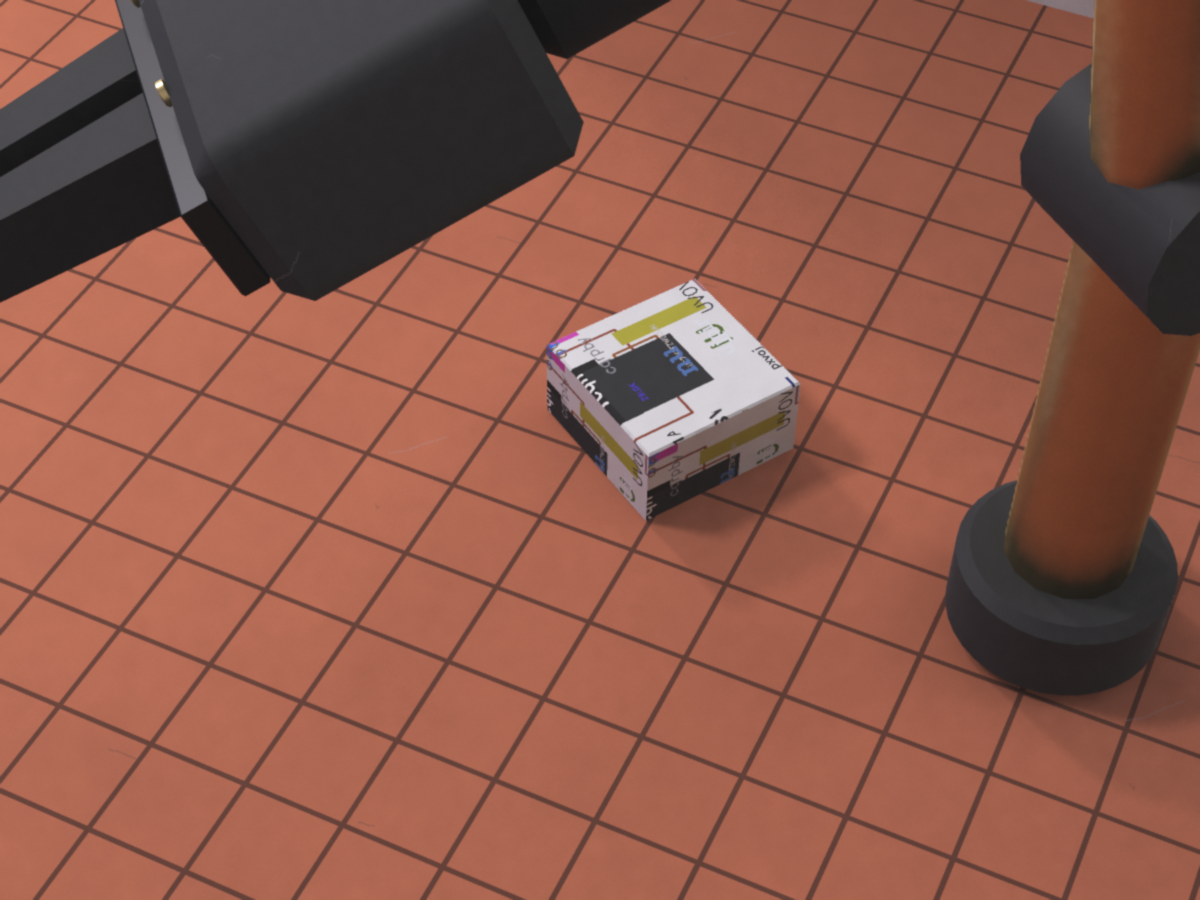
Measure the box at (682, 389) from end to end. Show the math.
Actual size ≈ 7.5 cm
Endpoints: (577, 442), (765, 349)
Size in pixels = √((765 − 577)² + (442 − 349)²) = 210 px
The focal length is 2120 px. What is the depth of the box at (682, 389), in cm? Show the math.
Distance from the camera = focal length × actual size / size in pixels = 2120 × 7.5 / 210 = 75.7 cm
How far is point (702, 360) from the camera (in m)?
0.752
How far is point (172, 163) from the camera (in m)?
0.368
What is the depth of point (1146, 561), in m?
0.691
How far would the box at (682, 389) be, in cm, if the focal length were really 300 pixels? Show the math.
Distance from the camera = focal length × actual size / size in pixels = 300 × 7.5 / 210 = 10.7 cm
